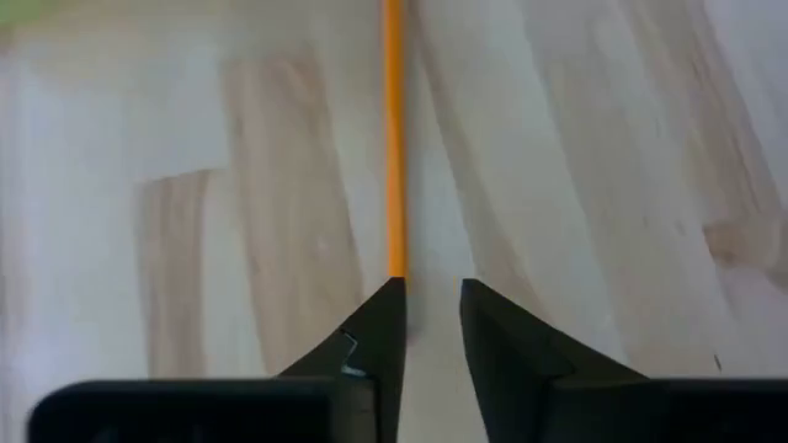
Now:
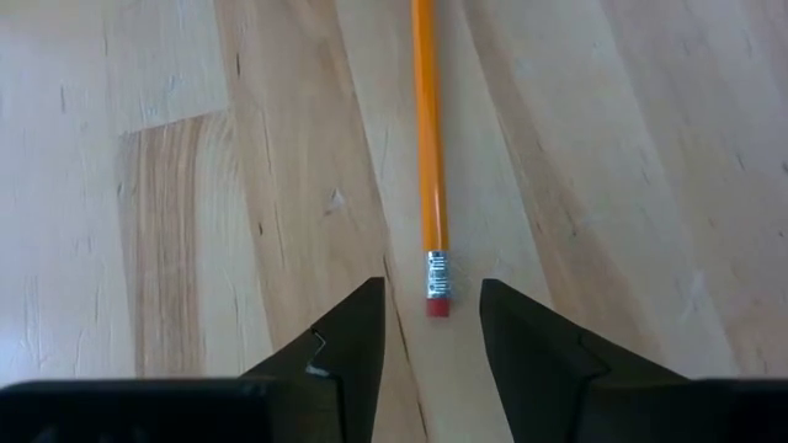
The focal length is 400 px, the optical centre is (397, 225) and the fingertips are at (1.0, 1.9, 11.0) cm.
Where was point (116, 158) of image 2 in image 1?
[134, 203]
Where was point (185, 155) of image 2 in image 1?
[193, 203]
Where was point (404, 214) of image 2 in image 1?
[375, 259]
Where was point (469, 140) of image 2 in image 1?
[430, 199]
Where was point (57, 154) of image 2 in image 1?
[83, 198]
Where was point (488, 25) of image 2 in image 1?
[447, 99]
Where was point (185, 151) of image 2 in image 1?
[193, 200]
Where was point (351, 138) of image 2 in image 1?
[333, 195]
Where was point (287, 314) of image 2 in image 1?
[277, 338]
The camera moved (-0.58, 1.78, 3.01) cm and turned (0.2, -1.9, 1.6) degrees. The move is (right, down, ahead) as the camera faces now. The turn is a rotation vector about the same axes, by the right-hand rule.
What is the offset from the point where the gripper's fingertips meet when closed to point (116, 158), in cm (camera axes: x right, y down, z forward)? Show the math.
Match in image 1: (134, 203)
Lens distortion: small
Without the rotation = (134, 203) rotated by (-0.2, 1.9, -1.6) degrees = (152, 212)
Disparity in y = 212 − 158 = 54 px
Pixels from centre = 212 − 225 = -13 px
Depth = (focal length × move down − pixels from centre × move ahead) / disparity = (400 × 1.78 − (-13) × 3.01) / 54 = (712 − (-39.13)) / 54 = 751.13 / 54 = 13.9 cm
Right of the camera ≈ -9.9 cm
Down from the camera ≈ -2.4 cm
Offset = (right, down, depth) − fingertips = (-9.9, -2.4, 13.9) − (1.0, 1.9, 11.0) = (-10.9, -4.3, 2.9) cm
Would the fingertips close on that exact spot? no
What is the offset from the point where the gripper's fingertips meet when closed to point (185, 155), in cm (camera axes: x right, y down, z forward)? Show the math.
Match in image 1: (193, 203)
Lens distortion: small
Without the rotation = (193, 203) rotated by (-0.2, 1.9, -1.6) degrees = (209, 210)
Disparity in y = 210 − 155 = 55 px
Pixels from centre = 210 − 225 = -15 px
Depth = (focal length × move down − pixels from centre × move ahead) / disparity = (400 × 1.78 − (-15) × 3.01) / 55 = (712 − (-45.15)) / 55 = 757.15 / 55 = 13.8 cm
Right of the camera = (x − centre x) × depth / focal length = (185 − 397) × 13.8 / 400 = -7.3 cm
Down from the camera = (y − centre y) × depth / focal length = (155 − 225) × 13.8 / 400 = -2.4 cm
Offset = (right, down, depth) − fingertips = (-7.3, -2.4, 13.8) − (1.0, 1.9, 11.0) = (-8.3, -4.3, 2.8) cm
Would the fingertips close on that exact spot? no
